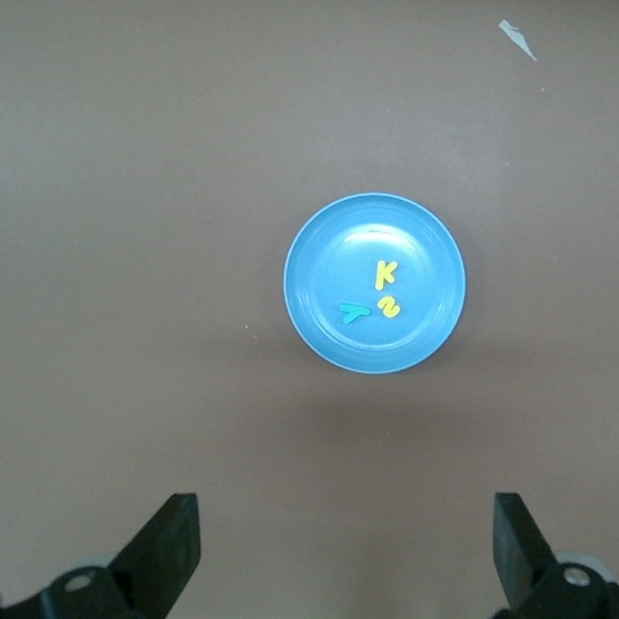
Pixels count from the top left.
Needed: the hand-frame displacement taking the fingertips to the blue plate seen at <373, 271>. I need it in millimetres. Reply in plain English.
Answer:
3 mm right, 76 mm up and 405 mm forward, relative to the hand.
